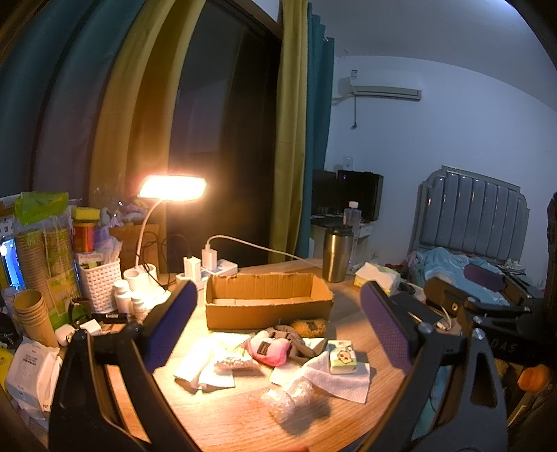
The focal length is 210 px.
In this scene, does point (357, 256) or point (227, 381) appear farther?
point (357, 256)

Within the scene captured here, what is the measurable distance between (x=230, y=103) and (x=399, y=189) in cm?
180.8

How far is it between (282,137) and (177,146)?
0.549m

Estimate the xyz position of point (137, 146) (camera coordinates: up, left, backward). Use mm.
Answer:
(248, 441, -537)

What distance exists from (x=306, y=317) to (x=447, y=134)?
2.359 m

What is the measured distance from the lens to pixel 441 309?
42.1 cm

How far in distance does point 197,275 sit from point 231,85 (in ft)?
3.644

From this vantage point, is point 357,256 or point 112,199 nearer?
point 112,199

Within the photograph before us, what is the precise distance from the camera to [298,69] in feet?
3.324

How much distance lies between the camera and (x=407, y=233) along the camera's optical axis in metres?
1.952

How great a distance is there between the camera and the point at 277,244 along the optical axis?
47.25 inches

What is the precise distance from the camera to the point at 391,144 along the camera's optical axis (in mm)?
1910

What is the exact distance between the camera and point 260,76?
1.193 m

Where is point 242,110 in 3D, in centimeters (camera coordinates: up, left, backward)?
(68.8, 20.5, -114.8)

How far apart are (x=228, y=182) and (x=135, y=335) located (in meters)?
1.058

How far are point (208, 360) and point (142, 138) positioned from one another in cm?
63.8

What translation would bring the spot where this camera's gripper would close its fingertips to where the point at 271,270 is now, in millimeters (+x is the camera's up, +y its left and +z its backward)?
(-117, 16, -562)

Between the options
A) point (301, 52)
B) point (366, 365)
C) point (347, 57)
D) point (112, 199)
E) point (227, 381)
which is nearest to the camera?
point (227, 381)

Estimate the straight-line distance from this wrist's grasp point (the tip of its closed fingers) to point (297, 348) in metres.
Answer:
0.253

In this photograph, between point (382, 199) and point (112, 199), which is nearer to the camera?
point (112, 199)

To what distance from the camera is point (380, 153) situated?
1990 millimetres

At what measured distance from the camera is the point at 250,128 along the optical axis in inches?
47.54

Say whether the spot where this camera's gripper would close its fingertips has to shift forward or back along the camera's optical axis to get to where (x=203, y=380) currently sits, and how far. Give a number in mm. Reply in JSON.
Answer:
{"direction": "forward", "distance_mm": 106}

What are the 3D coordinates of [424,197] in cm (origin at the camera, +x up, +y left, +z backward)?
(27.2, -149.8, -177.4)

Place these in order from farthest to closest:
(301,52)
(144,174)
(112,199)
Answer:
(301,52) → (144,174) → (112,199)

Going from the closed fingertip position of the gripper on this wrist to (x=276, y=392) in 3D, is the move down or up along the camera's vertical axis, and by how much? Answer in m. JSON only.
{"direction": "down", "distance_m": 0.187}

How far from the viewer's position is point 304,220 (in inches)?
51.81
